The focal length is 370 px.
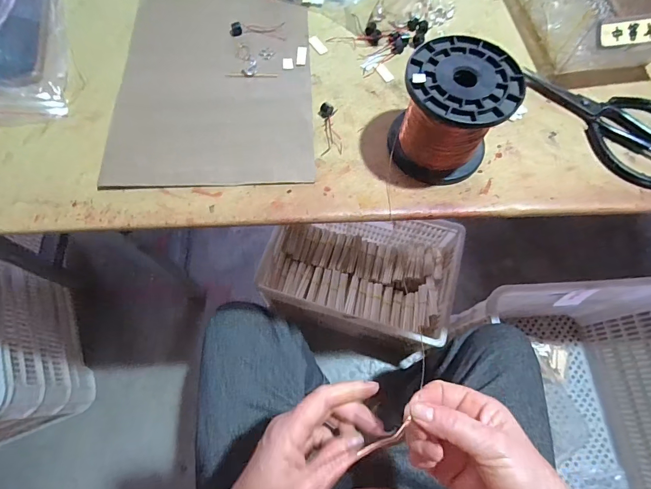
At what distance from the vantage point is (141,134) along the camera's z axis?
1.239 feet

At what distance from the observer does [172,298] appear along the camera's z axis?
1.096m

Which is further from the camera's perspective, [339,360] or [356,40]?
[339,360]

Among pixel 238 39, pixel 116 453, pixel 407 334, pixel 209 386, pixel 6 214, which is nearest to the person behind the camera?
pixel 6 214

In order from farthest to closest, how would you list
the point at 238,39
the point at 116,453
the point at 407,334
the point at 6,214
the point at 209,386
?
the point at 116,453, the point at 407,334, the point at 209,386, the point at 238,39, the point at 6,214

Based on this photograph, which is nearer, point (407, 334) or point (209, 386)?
point (209, 386)

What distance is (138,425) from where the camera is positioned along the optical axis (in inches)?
38.05

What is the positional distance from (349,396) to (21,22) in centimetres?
53.9

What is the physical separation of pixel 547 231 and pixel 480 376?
2.609 ft

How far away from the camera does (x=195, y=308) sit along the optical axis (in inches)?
43.45

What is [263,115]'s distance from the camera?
1.295 ft

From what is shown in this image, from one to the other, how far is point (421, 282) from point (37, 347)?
894mm

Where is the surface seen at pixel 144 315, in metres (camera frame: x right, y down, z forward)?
(-0.521, 0.203, 1.071)

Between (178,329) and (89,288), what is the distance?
10.48 inches

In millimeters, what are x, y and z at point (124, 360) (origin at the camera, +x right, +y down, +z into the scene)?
(-553, 320, 1026)

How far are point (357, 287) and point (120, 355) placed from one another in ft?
2.241

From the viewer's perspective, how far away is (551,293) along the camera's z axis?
817 mm

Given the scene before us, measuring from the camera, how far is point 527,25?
1.489ft

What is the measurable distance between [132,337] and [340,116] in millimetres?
949

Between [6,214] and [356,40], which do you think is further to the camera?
[356,40]

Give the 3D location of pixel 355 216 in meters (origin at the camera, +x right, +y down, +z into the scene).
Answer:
(0.028, -0.026, 0.351)

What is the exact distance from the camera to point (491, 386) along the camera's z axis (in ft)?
1.733

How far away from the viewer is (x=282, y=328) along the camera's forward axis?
640mm
